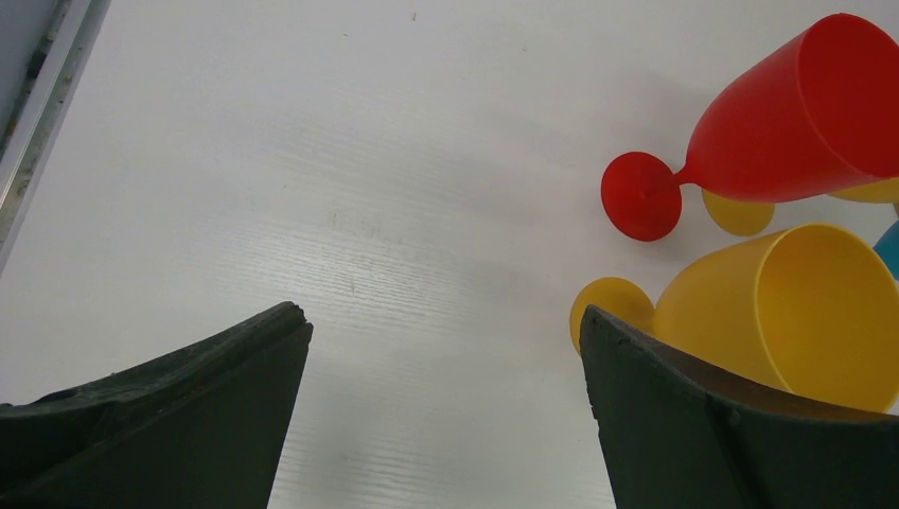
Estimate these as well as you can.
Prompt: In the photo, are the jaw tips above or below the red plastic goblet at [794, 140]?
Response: Below

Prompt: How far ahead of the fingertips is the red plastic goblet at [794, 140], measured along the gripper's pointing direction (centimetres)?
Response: 9.9 cm

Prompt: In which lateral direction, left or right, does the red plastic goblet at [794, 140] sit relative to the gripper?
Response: Right

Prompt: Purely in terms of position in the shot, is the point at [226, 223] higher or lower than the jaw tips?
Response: Higher

